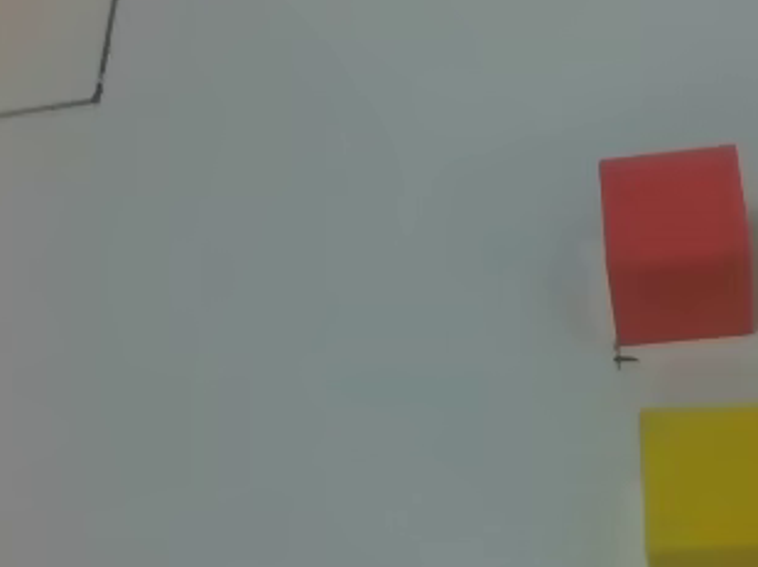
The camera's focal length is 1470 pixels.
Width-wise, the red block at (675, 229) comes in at 4 cm.
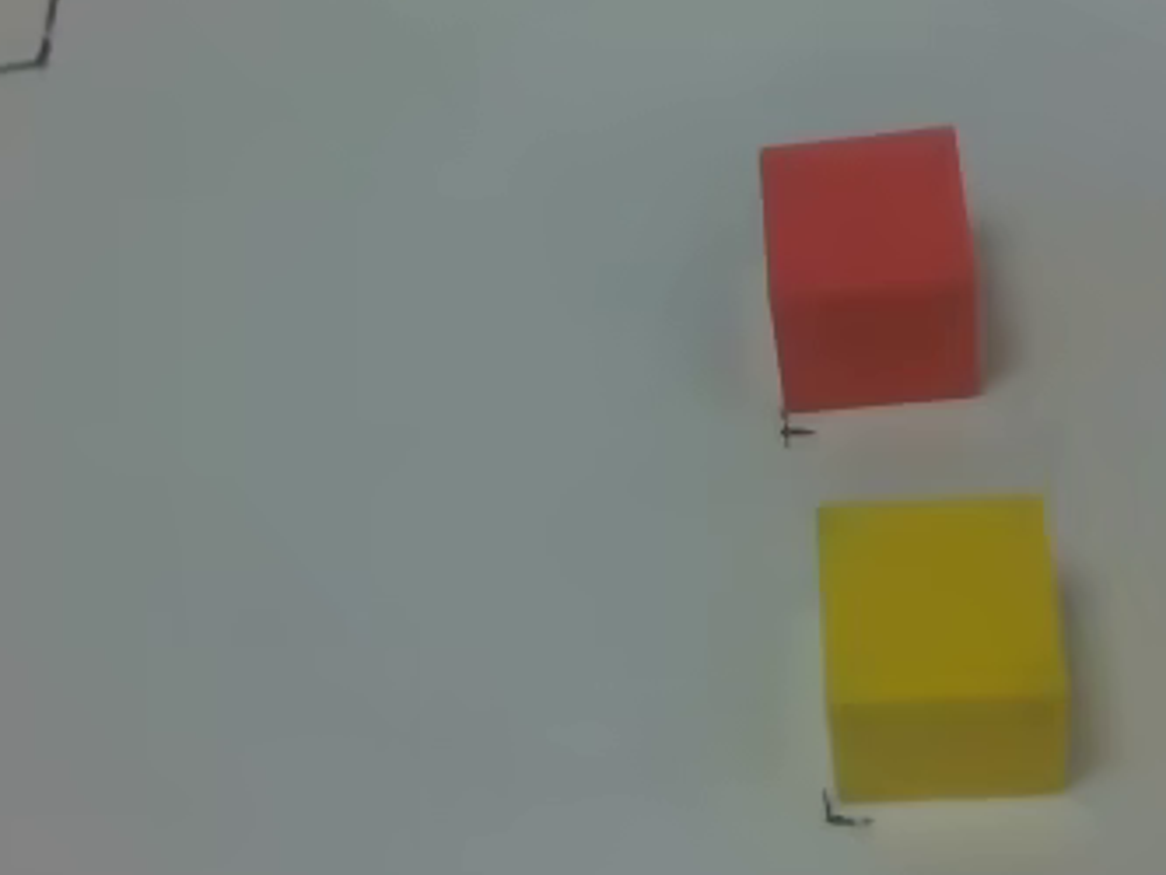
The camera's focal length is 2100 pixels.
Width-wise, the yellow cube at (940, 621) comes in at 4 cm.
